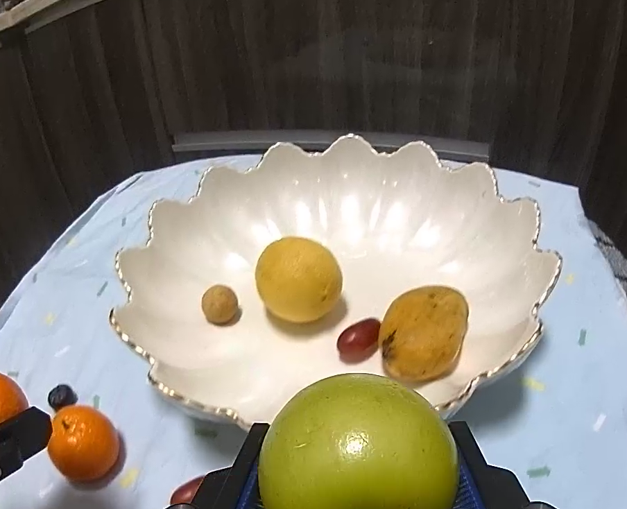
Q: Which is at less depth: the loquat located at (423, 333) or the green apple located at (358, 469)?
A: the green apple
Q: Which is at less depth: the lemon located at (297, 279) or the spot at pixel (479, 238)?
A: the lemon located at (297, 279)
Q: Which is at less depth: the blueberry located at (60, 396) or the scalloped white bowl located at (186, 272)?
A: the blueberry
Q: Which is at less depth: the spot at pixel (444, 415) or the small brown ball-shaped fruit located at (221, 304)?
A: the spot at pixel (444, 415)
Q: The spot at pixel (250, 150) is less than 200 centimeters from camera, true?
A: yes
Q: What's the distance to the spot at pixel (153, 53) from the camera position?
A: about 67.9 centimeters
